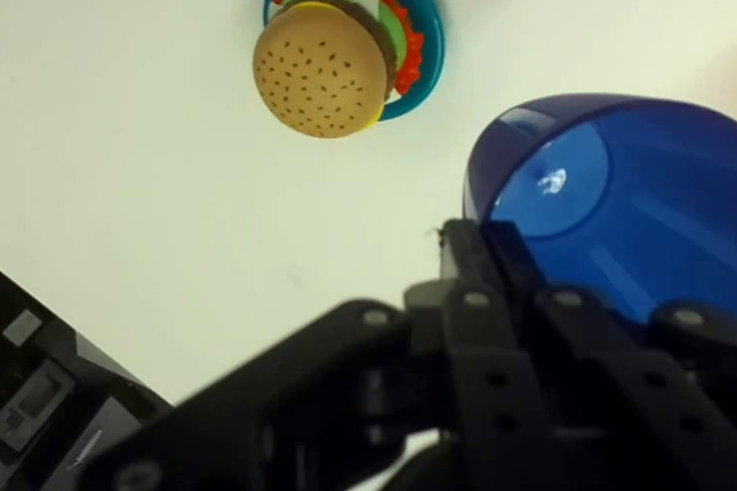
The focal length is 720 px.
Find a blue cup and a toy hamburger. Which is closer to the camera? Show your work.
Blue cup: pixel (640, 187), depth ~ 20.4 cm
Toy hamburger: pixel (346, 52), depth ~ 31.5 cm
Depths: 20.4 < 31.5
Answer: blue cup
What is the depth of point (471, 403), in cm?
9.3
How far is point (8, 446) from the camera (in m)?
2.292
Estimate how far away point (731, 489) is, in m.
0.076
